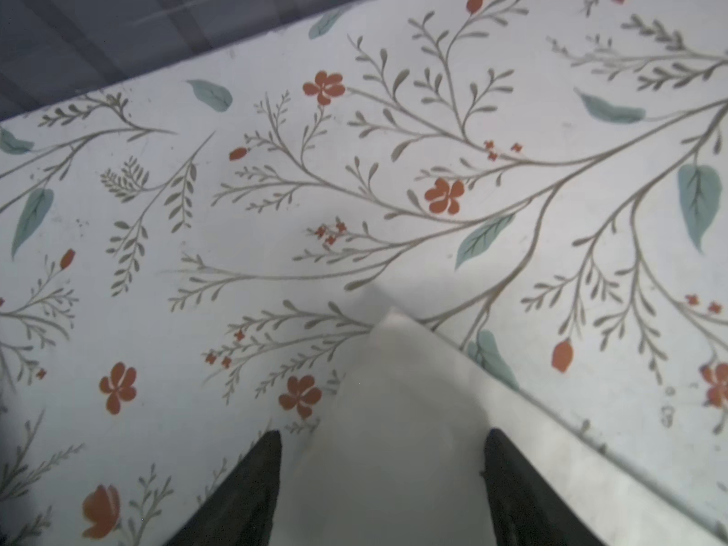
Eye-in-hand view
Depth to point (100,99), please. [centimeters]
16.5 cm.
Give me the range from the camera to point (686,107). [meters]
It's 0.113 m away.
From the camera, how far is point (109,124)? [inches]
It's 6.3 in away.
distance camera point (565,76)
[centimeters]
I'd estimate 12.5 cm.
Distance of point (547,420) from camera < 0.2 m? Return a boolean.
true
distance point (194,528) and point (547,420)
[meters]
I get 0.099 m.
